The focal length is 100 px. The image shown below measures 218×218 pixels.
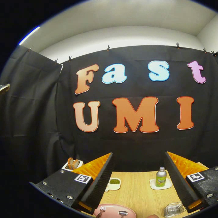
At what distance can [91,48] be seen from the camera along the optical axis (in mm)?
1034

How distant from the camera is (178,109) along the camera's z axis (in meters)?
0.645

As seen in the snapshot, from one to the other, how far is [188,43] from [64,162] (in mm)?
2171

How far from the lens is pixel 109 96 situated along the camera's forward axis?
844mm

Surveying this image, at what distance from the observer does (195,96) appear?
59.5cm

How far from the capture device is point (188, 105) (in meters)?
0.612

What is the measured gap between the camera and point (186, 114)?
613mm

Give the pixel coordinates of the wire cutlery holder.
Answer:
(173, 209)

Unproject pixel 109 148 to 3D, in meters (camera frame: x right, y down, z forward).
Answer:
(-0.014, 0.392, 0.826)

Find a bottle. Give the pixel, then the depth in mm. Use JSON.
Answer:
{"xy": [161, 176], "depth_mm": 363}

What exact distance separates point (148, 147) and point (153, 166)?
8.54 inches

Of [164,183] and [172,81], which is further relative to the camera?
[172,81]

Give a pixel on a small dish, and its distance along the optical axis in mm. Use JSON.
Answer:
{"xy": [114, 183], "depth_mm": 505}

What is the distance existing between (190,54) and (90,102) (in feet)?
3.756

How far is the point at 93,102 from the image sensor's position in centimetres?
89.6

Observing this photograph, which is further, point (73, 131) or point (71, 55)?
point (71, 55)

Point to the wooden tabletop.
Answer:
(140, 194)

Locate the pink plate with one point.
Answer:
(112, 209)

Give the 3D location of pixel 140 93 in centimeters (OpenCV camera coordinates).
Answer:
(24.0, -14.3, 75.7)

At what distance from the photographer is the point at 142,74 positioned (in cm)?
76.7

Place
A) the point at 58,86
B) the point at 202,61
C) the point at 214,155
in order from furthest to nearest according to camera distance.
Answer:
the point at 58,86 > the point at 202,61 > the point at 214,155

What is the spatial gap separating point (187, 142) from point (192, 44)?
132.0 centimetres
